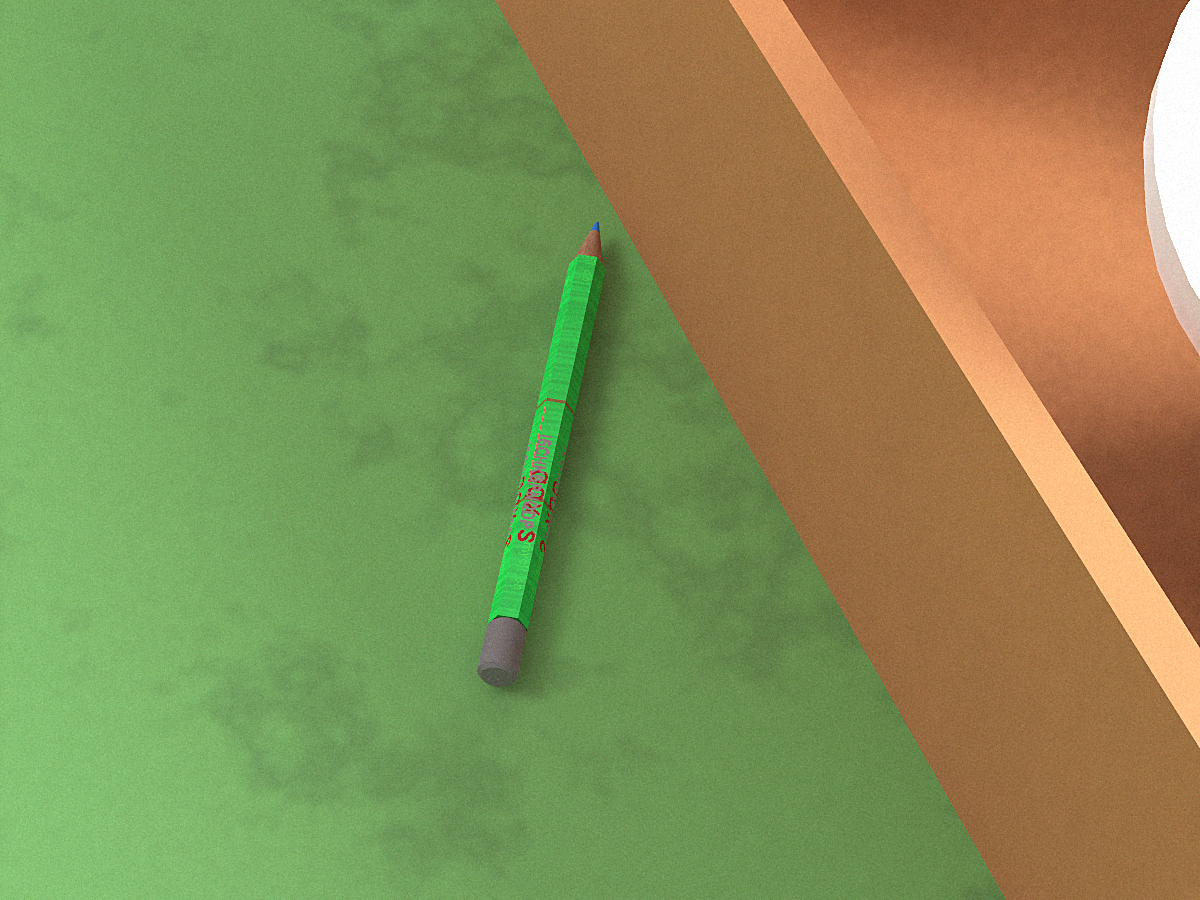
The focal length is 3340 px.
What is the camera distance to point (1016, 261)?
0.862 m

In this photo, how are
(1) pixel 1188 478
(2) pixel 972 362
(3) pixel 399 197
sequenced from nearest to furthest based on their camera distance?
(2) pixel 972 362 → (1) pixel 1188 478 → (3) pixel 399 197

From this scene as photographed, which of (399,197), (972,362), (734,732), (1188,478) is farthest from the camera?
(399,197)

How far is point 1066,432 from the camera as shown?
826mm

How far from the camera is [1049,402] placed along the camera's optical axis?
832 mm

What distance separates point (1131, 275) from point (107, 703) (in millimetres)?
287

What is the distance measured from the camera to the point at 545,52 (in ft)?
2.921

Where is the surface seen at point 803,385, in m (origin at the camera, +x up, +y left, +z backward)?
(0.015, -0.047, -0.774)

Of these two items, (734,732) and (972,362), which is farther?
(734,732)

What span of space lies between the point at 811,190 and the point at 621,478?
11.1 centimetres

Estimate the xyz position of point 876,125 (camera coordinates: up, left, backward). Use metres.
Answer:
(0.087, -0.074, -0.892)

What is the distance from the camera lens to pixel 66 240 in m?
0.857

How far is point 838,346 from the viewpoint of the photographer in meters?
0.745

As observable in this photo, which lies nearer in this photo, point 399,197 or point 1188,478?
point 1188,478

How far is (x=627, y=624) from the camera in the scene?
0.787 metres

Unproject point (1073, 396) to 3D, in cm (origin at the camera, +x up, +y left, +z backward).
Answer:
(1.3, -11.8, -83.4)

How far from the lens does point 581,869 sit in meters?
0.744

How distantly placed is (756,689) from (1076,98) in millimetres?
216

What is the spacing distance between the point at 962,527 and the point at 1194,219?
8.8 cm

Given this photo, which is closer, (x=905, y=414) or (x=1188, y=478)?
(x=905, y=414)

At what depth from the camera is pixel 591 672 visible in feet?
2.552

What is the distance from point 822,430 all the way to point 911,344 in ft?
0.229

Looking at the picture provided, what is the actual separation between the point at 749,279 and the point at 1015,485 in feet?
0.439
